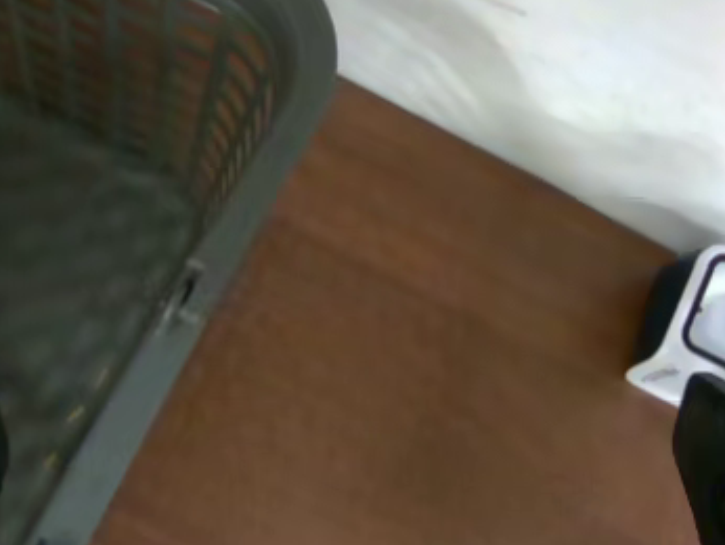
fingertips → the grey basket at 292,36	0.24 meters
